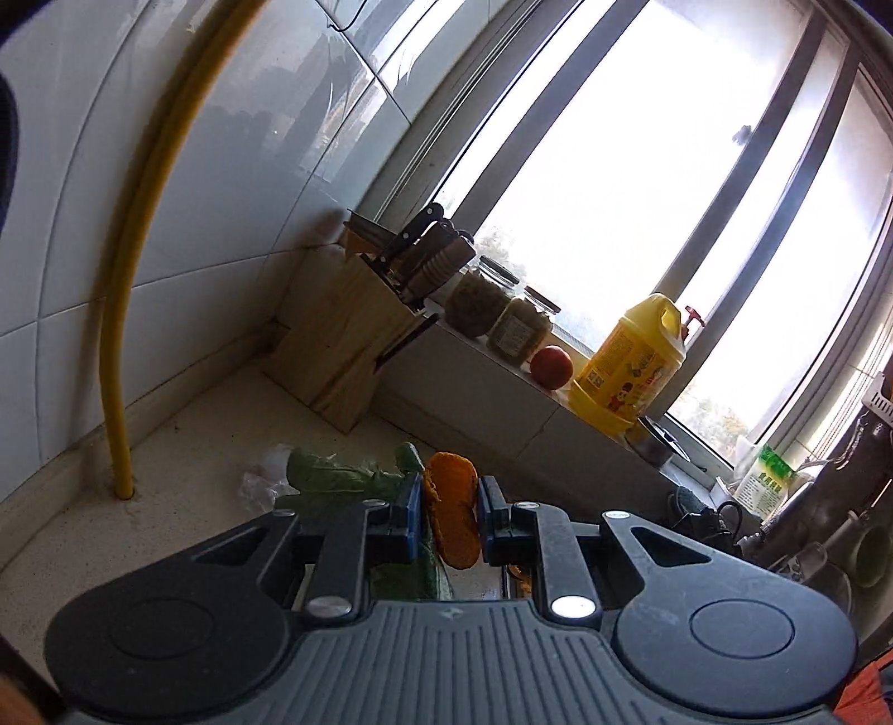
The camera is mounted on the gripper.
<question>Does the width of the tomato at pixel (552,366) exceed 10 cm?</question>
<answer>No</answer>
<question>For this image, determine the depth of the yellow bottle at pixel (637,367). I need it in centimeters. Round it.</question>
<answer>I'd estimate 62 cm.</answer>
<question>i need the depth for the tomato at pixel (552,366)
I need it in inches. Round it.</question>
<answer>Somewhere near 26 in.</answer>
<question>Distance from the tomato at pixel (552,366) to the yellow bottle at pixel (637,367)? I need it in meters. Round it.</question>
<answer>0.14 m or so.</answer>
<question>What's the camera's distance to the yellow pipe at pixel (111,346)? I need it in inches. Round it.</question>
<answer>The yellow pipe at pixel (111,346) sits about 9 in away.</answer>
